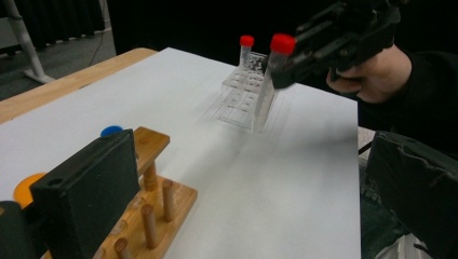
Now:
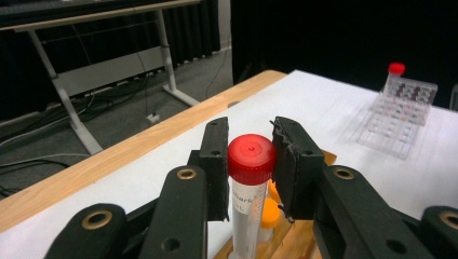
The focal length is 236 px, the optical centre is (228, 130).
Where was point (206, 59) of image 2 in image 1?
[88, 40]
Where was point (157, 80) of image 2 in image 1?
[15, 64]
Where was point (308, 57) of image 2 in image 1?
[194, 38]
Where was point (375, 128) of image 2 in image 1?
[235, 104]
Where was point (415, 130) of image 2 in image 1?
[269, 102]
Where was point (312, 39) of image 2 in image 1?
[196, 18]
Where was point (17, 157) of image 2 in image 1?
out of view
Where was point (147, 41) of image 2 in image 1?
out of view
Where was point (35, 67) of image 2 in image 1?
out of view
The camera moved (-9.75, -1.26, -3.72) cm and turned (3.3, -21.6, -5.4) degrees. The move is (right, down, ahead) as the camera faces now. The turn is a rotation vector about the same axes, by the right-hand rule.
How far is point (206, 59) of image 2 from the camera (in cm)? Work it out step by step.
Same point in image 1: (88, 40)
Lens distortion: small
Without the rotation = (88, 40) rotated by (-3.3, 21.6, 5.4) degrees = (199, 58)
Shift in x = 199 − 206 = -7 px, too small to triangulate
Depth ≈ 264.6 cm
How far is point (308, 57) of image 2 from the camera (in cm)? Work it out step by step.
Same point in image 1: (194, 38)
Lens distortion: small
Without the rotation = (194, 38) rotated by (-3.3, 21.6, 5.4) degrees = (292, 53)
Shift in x = 292 − 308 = -16 px
Pixels from centre = 292 − 228 = 64 px
Depth = (focal length × move right − pixels from centre × move ahead) ÷ shift = (236 × (-9.75) − 64 × (-3.72)) ÷ (-16) = (-2301 − (-238.08)) ÷ (-16) = -2062.92 ÷ (-16) = 128.9 cm
